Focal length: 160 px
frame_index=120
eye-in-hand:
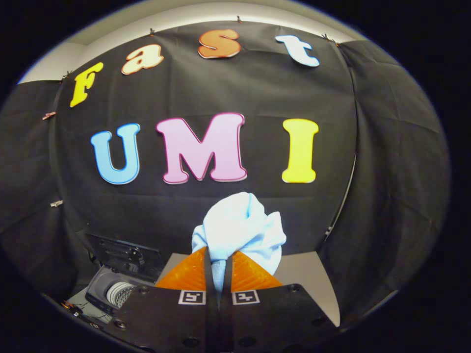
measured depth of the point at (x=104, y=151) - 60.3 cm.
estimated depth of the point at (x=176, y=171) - 65.3 cm.
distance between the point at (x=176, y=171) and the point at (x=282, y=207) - 50.4 cm.
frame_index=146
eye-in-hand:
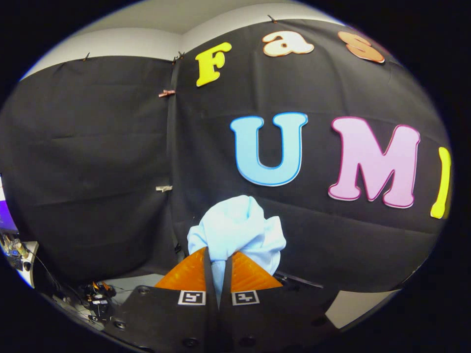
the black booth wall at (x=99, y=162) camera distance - 65.8 cm.
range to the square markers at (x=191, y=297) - 5.7 cm.
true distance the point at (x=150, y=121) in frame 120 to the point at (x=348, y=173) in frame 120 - 95.9 cm.
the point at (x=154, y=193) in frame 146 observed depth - 95.7 cm.
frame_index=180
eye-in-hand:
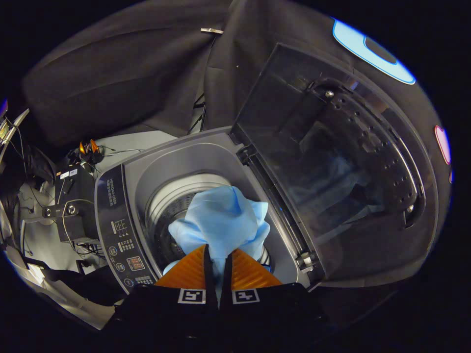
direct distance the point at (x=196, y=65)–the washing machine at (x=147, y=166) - 79.2 cm.
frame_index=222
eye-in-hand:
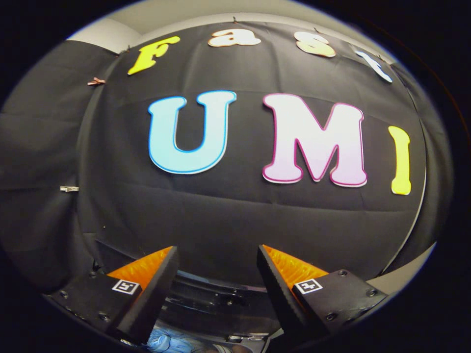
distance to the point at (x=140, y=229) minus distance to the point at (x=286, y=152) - 8.4 cm.
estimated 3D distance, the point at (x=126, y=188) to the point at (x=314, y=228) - 71.2 cm.
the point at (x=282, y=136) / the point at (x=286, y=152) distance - 5.7 cm.
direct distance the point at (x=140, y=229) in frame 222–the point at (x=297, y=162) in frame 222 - 64.8 cm.
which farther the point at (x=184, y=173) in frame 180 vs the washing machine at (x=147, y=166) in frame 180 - The point at (x=184, y=173) in frame 180.
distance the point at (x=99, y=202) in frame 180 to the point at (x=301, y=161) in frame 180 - 32.7 cm.
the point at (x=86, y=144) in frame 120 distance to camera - 58.1 cm.
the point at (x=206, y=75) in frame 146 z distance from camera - 74.8 cm.
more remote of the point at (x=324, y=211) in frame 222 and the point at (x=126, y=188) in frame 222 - The point at (x=126, y=188) in frame 222.
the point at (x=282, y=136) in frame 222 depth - 45.5 cm.
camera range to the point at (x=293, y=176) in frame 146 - 58.8 cm.
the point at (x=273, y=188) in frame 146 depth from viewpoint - 64.7 cm.
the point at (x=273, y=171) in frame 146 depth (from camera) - 63.5 cm.
